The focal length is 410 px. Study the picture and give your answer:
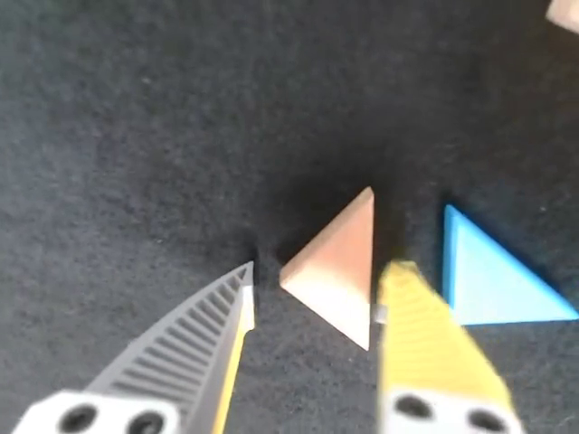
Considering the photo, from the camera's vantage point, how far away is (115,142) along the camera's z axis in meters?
0.103

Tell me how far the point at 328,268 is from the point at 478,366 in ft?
0.137

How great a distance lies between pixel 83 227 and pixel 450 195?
0.098 meters

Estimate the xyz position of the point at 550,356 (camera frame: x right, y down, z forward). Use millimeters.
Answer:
(80, 43, 121)

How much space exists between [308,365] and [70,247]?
79mm

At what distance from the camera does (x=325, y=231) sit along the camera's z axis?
0.110 m

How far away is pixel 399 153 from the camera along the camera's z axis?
0.325 ft

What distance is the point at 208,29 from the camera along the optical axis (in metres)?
0.090

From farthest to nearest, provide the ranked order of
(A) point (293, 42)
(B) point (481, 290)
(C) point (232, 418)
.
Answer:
(C) point (232, 418) > (B) point (481, 290) > (A) point (293, 42)

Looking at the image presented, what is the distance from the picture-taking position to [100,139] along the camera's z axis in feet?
0.340

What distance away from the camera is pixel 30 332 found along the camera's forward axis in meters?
0.132

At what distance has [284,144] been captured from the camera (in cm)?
10.0

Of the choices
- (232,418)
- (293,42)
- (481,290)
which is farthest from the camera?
(232,418)

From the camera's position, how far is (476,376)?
3.14 inches

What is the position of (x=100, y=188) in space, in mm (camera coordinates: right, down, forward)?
(-47, -6, 109)

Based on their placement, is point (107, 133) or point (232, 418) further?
point (232, 418)

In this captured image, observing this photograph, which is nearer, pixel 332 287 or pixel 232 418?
pixel 332 287

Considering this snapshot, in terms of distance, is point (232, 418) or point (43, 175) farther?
point (232, 418)

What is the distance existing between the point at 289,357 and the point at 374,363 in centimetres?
2.6

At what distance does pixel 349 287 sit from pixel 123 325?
0.229 ft

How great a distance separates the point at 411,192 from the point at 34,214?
10.1cm

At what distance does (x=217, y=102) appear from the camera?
3.80 inches

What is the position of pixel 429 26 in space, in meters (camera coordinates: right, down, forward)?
(0.032, -0.039, 0.087)
